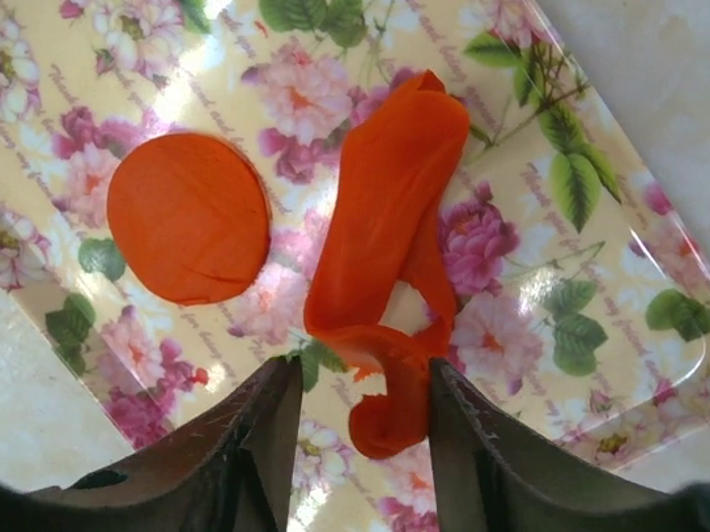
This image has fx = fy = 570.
**Is the round flat dumpling wrapper's center x pixel coordinate less than the dough's? Answer in JSON.**
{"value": "yes"}

**As the camera sees it, on which side, right or left, is the dough free to be touched without a sideways swipe also catching the round flat dumpling wrapper? Answer in JSON.**
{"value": "right"}

**Which of the image's two halves, left or right, should you print if you want the part of the floral tray seen at (630, 302) in the print? Answer in JSON.**
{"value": "right"}

